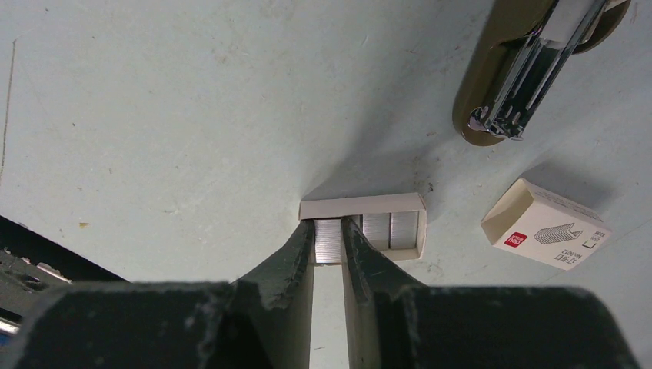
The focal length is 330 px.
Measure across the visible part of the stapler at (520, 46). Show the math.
Real span ≈ 3.0 cm
Opposite edges: (488, 19), (555, 76)
Apparent span = √((555 − 488)² + (76 − 19)²) = 88 px
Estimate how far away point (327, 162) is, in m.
0.142
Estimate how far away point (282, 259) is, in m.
0.096
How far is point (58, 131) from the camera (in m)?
0.123
